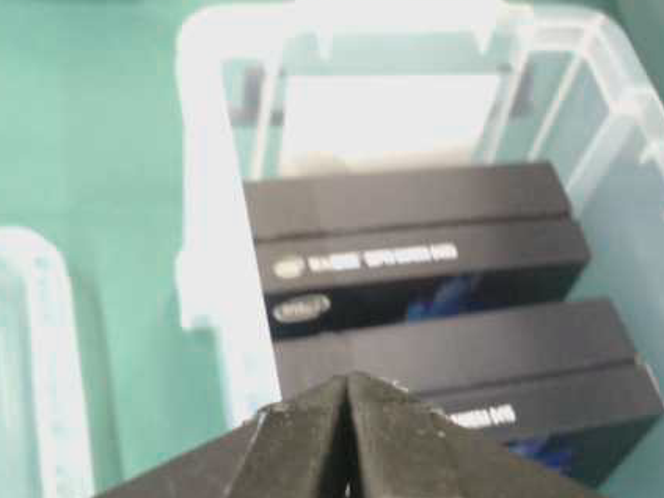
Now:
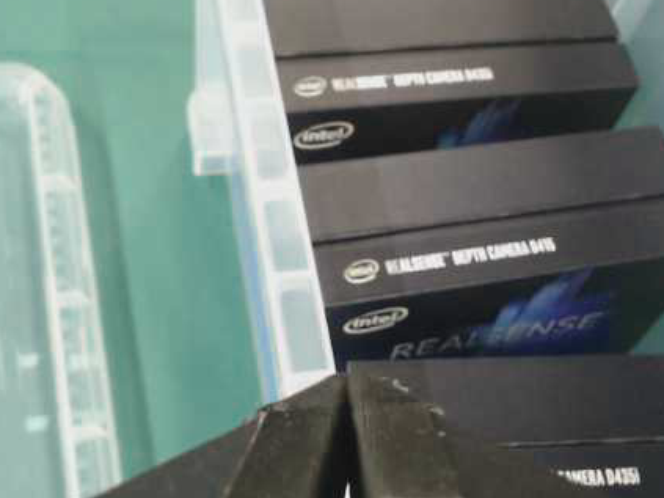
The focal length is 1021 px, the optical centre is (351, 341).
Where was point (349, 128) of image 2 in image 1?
[324, 301]
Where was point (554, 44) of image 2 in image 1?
[513, 221]
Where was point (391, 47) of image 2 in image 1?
[364, 228]
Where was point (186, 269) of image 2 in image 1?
[173, 421]
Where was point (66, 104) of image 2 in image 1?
[63, 265]
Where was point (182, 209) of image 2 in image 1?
[170, 363]
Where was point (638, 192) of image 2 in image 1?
[590, 361]
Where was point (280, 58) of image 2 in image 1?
[259, 241]
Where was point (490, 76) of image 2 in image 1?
[454, 253]
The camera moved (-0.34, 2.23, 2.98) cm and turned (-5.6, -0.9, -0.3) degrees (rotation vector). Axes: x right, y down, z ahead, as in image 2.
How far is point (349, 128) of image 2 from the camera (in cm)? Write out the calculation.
Match in image 1: (324, 301)
Lens distortion: small
Without the rotation = (324, 301) rotated by (5.6, 0.9, 0.3) degrees = (340, 200)
Disparity in y = 200 - 128 = 72 px
Pixels from centre = 200 - 341 = -141 px
Depth = (focal length · move down - pixels from centre · move ahead) / disparity = (1021 · 2.23 - (-141) · 2.98) / 72 = (2276.83 - (-420.18)) / 72 = 2697.01 / 72 = 37.5 cm
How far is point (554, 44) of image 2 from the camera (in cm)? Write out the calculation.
Match in image 1: (513, 221)
Lens distortion: small
Without the rotation = (513, 221) rotated by (5.6, 0.9, 0.3) degrees = (533, 119)
Disparity in y = 119 - 44 = 75 px
Pixels from centre = 119 - 341 = -222 px
Depth = (focal length · move down - pixels from centre · move ahead) / disparity = (1021 · 2.23 - (-222) · 2.98) / 75 = (2276.83 - (-661.56)) / 75 = 2938.39 / 75 = 39.2 cm
